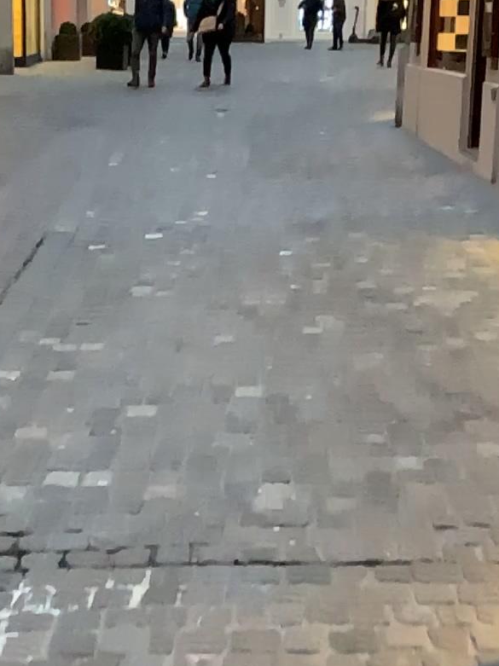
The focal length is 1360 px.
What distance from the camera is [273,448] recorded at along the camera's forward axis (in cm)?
389

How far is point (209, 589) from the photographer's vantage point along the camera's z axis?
2978mm

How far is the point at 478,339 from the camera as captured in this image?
16.4ft

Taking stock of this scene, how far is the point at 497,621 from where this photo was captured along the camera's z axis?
2.82 meters

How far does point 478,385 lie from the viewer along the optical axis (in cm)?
447

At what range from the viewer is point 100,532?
3307 mm

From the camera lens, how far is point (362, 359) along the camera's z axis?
476cm
